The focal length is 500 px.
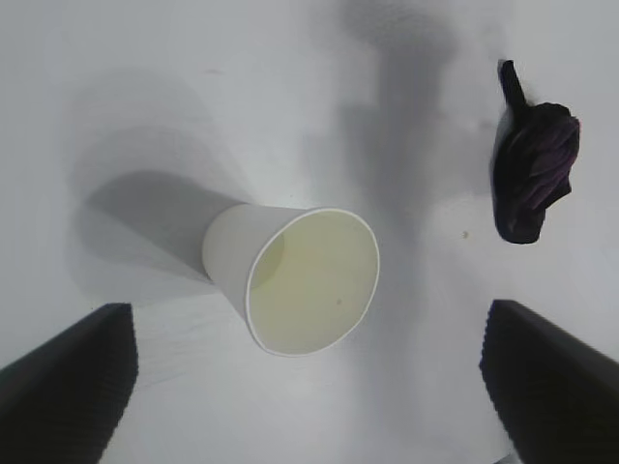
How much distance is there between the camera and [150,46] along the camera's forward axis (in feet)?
0.775

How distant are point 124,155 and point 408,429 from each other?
0.290 meters

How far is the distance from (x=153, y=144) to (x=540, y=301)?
0.369 meters

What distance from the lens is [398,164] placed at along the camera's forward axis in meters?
0.337

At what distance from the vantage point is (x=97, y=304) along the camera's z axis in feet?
0.788

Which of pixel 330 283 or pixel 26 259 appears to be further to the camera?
pixel 330 283

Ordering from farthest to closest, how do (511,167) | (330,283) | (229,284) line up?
(511,167), (330,283), (229,284)

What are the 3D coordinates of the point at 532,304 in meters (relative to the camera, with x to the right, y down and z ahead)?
(0.194, 0.076, 0.449)

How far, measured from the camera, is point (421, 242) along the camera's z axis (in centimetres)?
36.0

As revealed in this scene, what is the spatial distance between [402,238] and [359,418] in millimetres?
130

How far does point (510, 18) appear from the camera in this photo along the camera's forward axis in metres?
0.376

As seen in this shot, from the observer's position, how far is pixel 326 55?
0.292m

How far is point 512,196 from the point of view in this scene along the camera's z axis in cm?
38.9

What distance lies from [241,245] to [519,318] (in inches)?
5.27

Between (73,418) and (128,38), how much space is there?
0.186 m

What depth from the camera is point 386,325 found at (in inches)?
13.91

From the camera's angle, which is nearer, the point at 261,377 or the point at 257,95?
the point at 257,95

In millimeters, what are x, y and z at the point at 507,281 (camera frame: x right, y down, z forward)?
(161, 53, 423)

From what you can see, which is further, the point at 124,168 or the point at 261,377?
the point at 261,377

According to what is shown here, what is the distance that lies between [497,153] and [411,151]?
9.0 cm

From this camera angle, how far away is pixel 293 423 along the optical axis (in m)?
0.320

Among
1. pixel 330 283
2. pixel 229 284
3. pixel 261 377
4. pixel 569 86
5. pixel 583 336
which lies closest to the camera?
pixel 229 284

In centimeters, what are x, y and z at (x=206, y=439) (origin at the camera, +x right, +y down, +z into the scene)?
(-6.2, 12.5, 28.5)
